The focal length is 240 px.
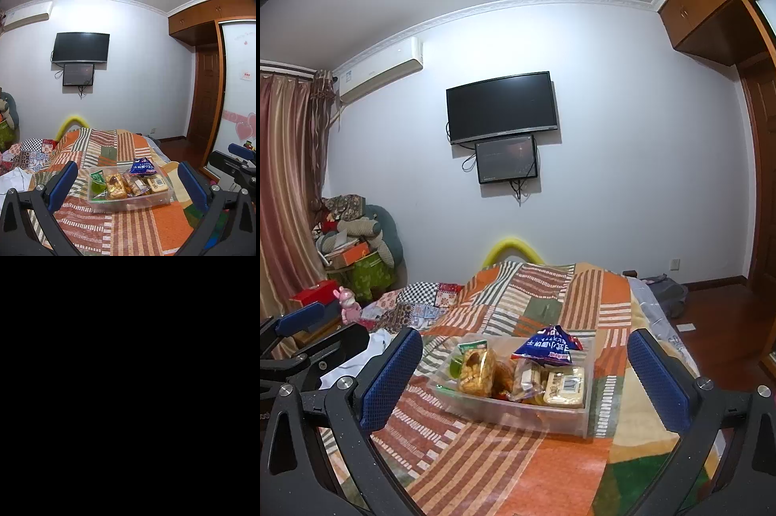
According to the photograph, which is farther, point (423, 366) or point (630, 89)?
point (630, 89)

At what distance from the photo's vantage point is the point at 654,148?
1.405 m

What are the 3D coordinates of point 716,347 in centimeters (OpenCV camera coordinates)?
(118.1, 53.0, 103.2)

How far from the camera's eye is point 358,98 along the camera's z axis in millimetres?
1493

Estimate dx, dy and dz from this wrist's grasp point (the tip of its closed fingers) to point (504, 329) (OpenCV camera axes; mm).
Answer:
(-43, 167, 559)

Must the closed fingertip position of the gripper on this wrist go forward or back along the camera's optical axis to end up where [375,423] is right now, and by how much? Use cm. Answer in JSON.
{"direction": "back", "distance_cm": 6.4}

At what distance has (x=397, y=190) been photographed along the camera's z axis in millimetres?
1711

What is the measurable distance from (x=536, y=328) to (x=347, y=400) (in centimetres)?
67.2

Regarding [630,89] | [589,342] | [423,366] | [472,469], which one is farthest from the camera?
[630,89]

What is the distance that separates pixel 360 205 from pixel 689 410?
2.196 m

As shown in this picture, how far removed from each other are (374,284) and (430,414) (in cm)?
150.1

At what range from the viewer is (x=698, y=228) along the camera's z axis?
1524 mm

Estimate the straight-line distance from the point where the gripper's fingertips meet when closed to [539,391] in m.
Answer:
0.234

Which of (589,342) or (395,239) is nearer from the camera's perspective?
(589,342)

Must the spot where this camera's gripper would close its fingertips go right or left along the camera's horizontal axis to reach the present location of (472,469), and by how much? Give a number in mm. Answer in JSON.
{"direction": "left", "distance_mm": 68}

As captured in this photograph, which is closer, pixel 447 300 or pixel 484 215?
pixel 447 300

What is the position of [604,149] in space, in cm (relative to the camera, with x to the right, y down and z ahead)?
(57.4, -72.9, 146.3)

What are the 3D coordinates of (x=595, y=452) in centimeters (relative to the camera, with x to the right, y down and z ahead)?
(10.5, 26.8, 24.6)

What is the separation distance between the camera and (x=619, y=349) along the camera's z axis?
513 mm

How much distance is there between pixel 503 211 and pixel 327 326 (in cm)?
132.1

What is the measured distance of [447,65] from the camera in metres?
1.374

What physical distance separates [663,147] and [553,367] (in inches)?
67.65

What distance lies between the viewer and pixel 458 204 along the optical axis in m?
1.698

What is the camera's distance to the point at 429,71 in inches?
54.93

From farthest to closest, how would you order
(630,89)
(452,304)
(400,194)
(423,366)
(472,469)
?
(400,194) > (630,89) > (452,304) > (423,366) > (472,469)

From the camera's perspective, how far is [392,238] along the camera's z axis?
1712mm
